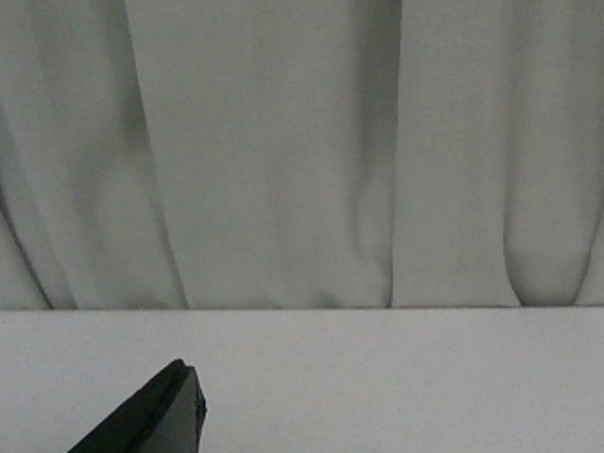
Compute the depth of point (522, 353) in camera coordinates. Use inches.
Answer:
18.0
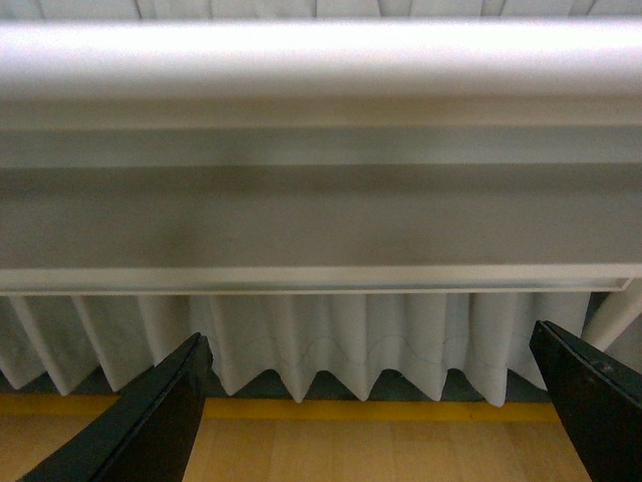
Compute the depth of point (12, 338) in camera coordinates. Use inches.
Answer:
31.9
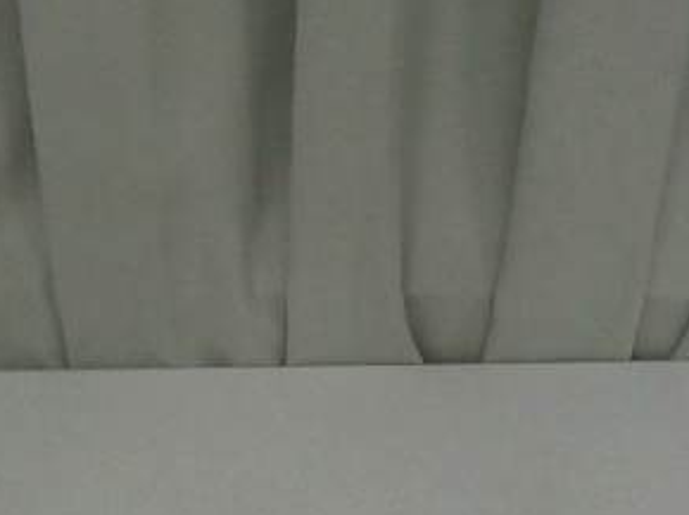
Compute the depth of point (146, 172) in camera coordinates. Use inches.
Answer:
20.9
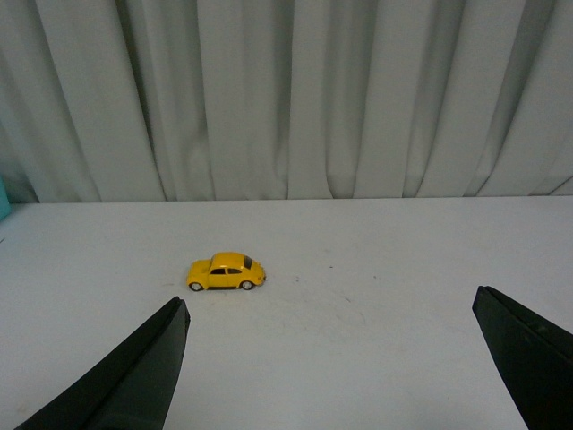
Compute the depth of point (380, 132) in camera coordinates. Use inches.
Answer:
23.2
